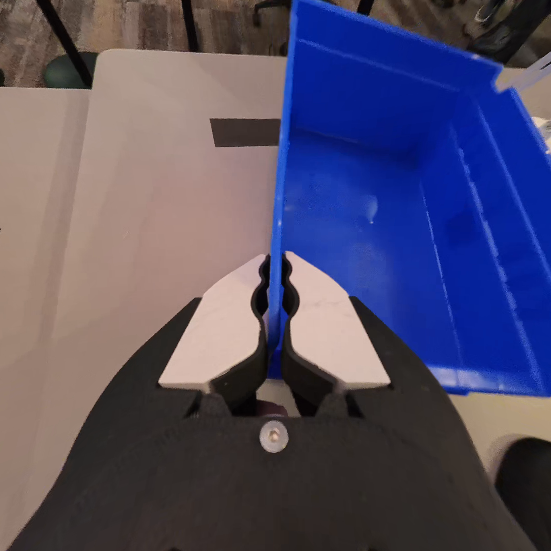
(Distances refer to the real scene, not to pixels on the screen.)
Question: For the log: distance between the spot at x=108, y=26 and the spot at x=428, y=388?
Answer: 2367 mm

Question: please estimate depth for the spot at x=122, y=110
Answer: 281 mm

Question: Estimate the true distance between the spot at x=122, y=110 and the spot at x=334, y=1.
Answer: 2724 mm

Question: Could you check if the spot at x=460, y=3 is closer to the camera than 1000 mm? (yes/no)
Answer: no

